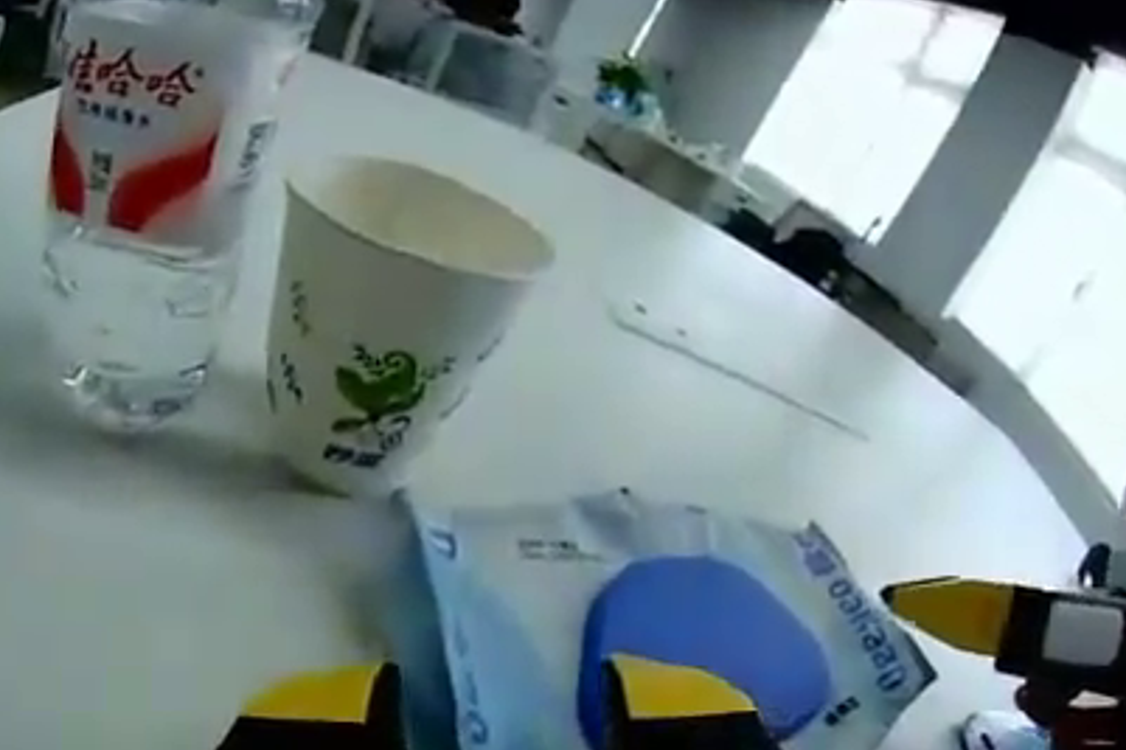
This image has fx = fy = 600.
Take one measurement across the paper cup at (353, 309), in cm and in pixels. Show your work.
Actual size ≈ 5.6 cm
Endpoints: (281, 265), (469, 382)
Size in the image = √((469 - 281)² + (382 - 265)²) = 221 px
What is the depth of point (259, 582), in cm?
13.8
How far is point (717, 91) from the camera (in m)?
4.414
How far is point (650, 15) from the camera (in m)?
4.530
